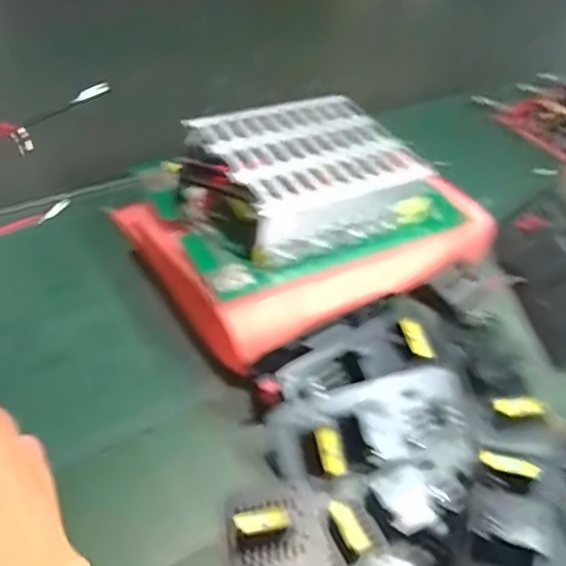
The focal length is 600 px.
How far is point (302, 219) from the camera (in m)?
0.484
